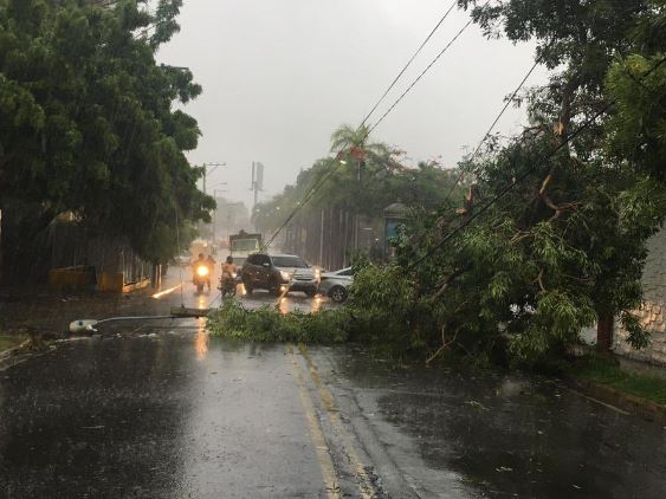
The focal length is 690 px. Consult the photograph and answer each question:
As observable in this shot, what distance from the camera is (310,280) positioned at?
28.8 m

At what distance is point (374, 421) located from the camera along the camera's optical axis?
25.6ft

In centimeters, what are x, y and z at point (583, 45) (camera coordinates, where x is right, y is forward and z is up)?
(509, 1384, 414)

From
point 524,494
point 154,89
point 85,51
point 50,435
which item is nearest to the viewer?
point 524,494

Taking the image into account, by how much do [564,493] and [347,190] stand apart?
39.8 metres

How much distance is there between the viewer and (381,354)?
13543 millimetres

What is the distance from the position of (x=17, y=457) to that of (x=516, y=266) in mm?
8032

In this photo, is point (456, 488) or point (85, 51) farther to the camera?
point (85, 51)

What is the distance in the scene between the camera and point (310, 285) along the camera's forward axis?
28735mm

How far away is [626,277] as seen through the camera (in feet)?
37.4

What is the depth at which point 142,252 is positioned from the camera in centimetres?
2742

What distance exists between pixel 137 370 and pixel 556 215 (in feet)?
25.1

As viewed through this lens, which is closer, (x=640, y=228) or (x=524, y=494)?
(x=524, y=494)

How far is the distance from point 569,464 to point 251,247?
4024 cm

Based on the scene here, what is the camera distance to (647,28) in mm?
6715

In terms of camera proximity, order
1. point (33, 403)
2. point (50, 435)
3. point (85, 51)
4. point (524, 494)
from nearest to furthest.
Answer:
point (524, 494)
point (50, 435)
point (33, 403)
point (85, 51)

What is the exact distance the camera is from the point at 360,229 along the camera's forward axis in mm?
50227

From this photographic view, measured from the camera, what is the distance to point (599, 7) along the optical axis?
12.8m

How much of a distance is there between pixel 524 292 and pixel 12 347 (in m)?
9.23

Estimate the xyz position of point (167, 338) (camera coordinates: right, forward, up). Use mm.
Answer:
(-3560, 14809, -1921)

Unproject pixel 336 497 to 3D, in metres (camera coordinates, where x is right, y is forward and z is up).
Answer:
(0.03, 5.18, -1.87)

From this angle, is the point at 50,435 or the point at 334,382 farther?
the point at 334,382

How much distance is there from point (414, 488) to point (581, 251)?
7093 millimetres
